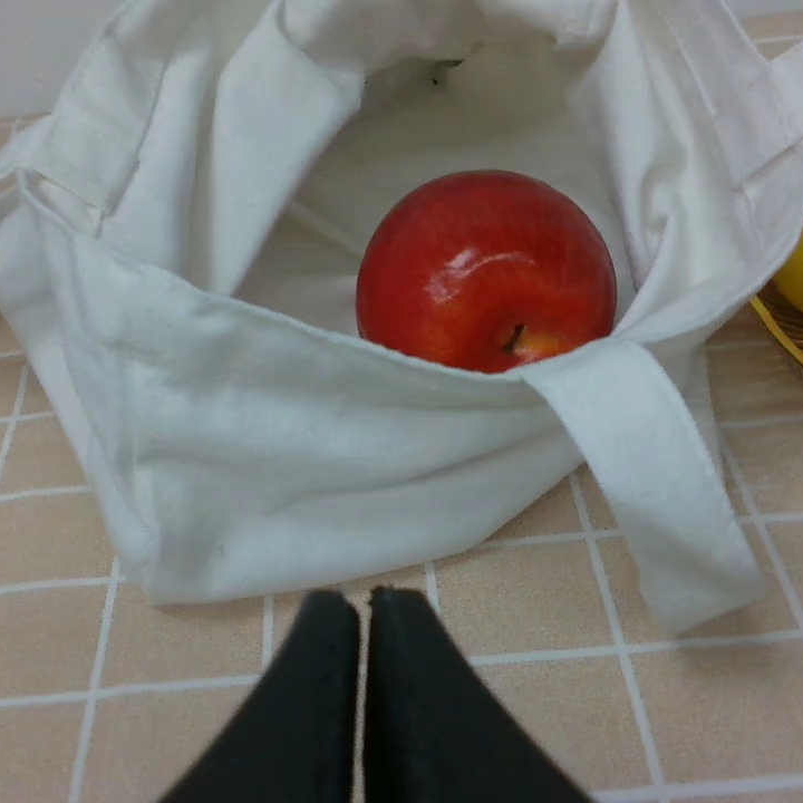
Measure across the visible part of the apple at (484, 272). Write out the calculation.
True span: about 7.5 cm
Opposite edges: (359, 272), (612, 272)
Span in the image = 612 - 359 = 253 px
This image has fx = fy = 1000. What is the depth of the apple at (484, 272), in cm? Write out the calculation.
Distance from the camera = focal length * true span / span in the image = 1000 * 7.5 / 253 = 29.6 cm
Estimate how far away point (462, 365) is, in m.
0.288
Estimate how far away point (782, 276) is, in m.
0.326
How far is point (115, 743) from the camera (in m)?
0.256
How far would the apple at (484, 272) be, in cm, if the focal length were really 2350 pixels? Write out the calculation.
Distance from the camera = focal length * true span / span in the image = 2350 * 7.5 / 253 = 69.7 cm
